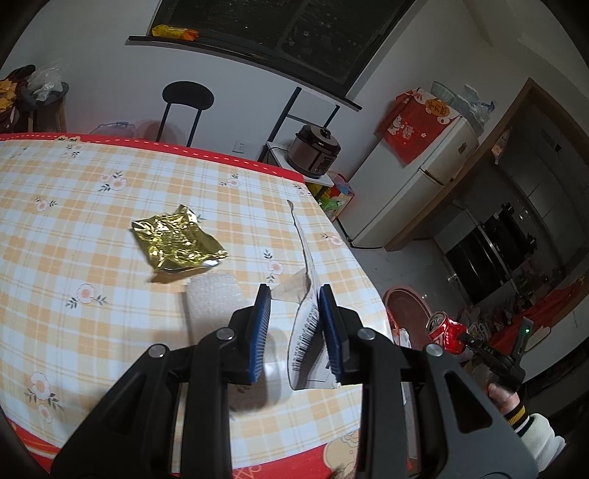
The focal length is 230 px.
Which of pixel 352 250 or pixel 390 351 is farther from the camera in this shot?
pixel 352 250

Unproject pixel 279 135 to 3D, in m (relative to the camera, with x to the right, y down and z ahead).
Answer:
(-0.103, -0.696, 1.466)

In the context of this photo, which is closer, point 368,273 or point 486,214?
point 368,273

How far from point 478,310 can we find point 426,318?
2326mm

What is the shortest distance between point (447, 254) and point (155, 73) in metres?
3.75

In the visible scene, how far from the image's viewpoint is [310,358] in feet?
0.34

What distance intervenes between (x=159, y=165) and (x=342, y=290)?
1.536 ft

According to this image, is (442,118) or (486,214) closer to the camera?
(442,118)

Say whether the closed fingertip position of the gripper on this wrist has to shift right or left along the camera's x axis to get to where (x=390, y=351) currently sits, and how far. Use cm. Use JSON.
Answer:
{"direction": "right", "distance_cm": 3.3}

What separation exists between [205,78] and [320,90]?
729mm

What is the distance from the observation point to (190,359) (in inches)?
2.49

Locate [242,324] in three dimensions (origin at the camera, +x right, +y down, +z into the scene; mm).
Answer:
(-21, 35, 85)

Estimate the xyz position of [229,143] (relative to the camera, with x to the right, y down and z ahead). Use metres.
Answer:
(-0.430, -0.617, 1.373)

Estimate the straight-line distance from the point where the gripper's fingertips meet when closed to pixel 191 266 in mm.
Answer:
214

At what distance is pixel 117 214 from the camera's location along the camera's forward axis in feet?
0.99

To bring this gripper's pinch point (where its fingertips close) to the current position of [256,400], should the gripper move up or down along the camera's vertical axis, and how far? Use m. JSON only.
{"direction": "down", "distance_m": 0.181}

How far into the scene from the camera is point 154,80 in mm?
809

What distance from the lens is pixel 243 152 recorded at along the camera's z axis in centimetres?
148.1

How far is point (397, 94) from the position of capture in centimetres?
142.8

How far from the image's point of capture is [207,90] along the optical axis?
779 mm

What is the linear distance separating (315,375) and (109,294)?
291mm

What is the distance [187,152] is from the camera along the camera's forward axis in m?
0.49

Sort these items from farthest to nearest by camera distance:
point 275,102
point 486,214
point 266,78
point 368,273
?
point 486,214 → point 368,273 → point 275,102 → point 266,78

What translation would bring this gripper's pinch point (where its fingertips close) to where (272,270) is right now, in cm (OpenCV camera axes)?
(-3.8, 2.5, 26.6)

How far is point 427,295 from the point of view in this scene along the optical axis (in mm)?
2037

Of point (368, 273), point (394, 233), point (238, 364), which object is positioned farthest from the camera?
point (394, 233)

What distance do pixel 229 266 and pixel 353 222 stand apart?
1618 millimetres
